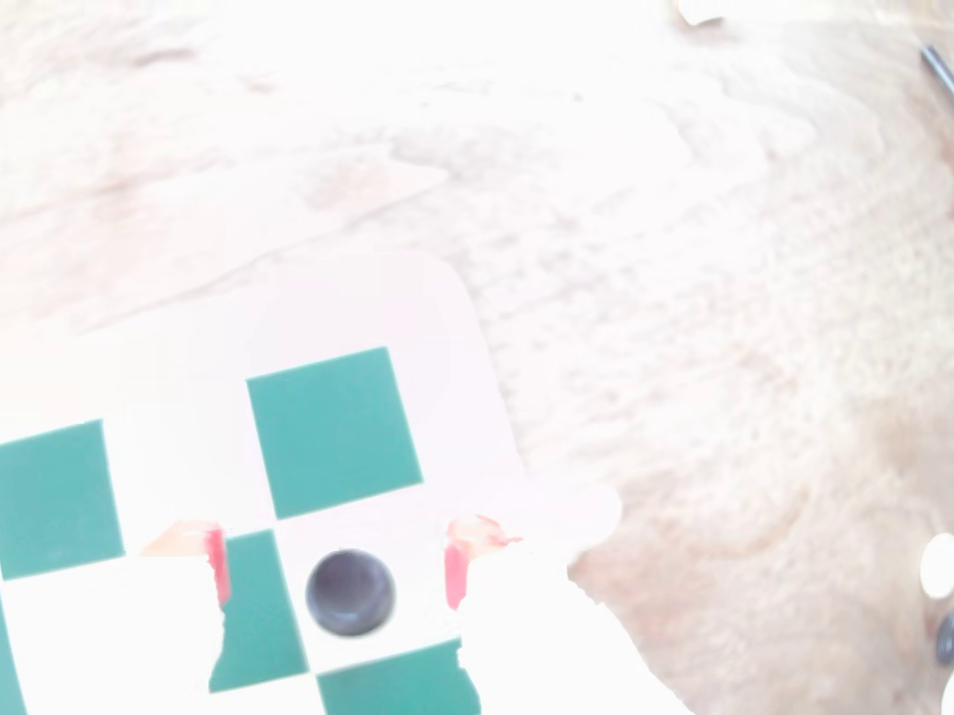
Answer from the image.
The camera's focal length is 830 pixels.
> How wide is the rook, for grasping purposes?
~0.020 metres
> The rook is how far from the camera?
~0.172 metres
